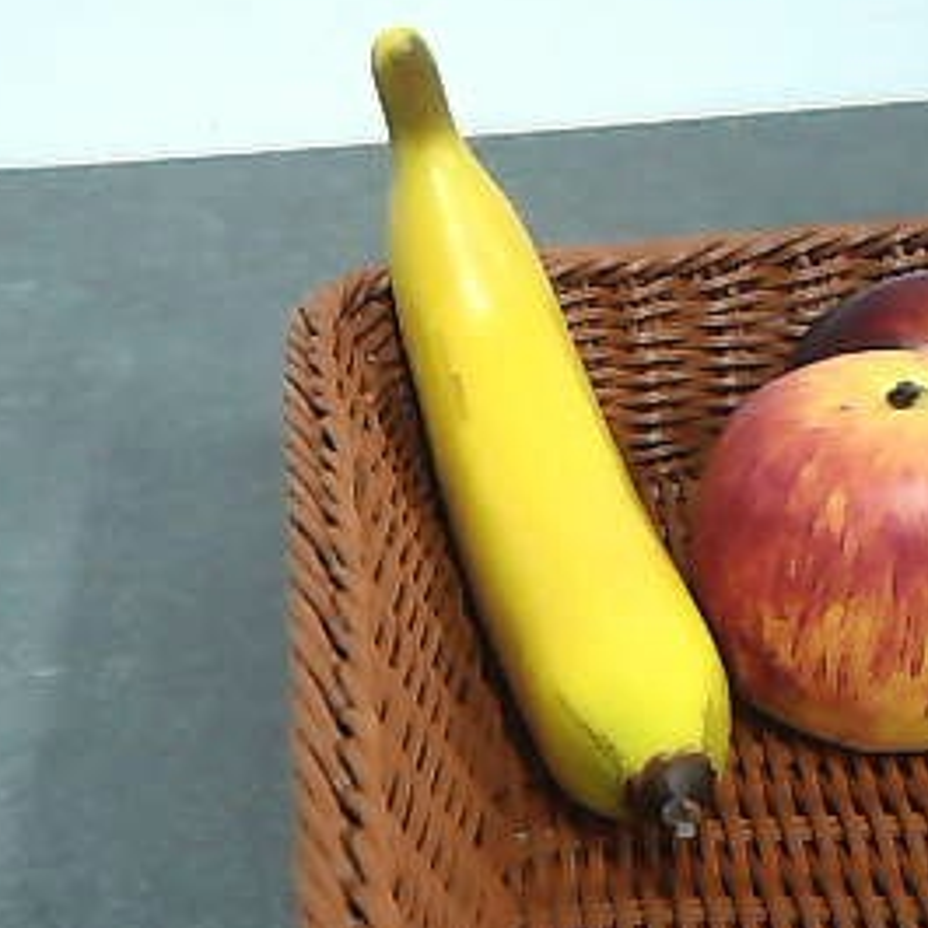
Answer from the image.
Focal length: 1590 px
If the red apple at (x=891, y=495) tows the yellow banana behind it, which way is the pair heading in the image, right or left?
Right
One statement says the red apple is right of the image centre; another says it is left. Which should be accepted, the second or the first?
The first
